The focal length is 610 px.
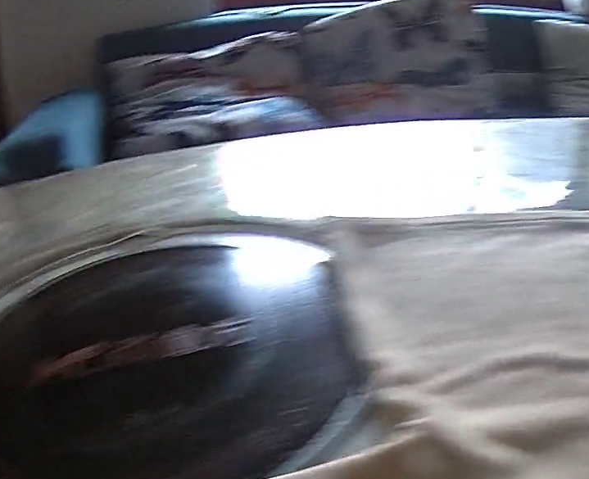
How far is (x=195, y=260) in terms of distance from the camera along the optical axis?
374 millimetres

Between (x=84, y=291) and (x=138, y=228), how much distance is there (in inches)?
3.24

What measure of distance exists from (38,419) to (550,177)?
41.1 centimetres

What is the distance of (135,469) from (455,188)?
12.63 inches

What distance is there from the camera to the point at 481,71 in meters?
1.994

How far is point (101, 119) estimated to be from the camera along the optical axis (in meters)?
1.769

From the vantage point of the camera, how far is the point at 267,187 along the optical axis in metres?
0.471

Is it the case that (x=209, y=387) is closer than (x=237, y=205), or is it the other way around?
(x=209, y=387)

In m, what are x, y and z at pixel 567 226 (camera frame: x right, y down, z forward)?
(0.174, -0.014, 0.367)

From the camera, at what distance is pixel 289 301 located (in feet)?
1.049

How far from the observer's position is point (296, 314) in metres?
0.306

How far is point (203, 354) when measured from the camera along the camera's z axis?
283 millimetres

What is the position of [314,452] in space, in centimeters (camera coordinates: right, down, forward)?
(0.7, 7.9, 21.7)

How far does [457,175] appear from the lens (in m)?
0.472

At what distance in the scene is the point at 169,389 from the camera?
0.858 ft

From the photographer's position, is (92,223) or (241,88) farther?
(241,88)

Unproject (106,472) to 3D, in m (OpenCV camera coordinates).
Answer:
(-0.076, 0.086, 0.218)

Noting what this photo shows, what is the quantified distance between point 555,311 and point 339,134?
0.358 meters

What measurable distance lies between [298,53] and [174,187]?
1.564 metres

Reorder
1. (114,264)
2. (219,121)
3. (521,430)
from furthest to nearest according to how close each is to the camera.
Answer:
(219,121) → (114,264) → (521,430)

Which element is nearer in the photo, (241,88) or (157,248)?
(157,248)

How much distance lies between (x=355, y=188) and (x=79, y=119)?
4.136 ft

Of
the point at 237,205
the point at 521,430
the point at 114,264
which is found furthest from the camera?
the point at 237,205
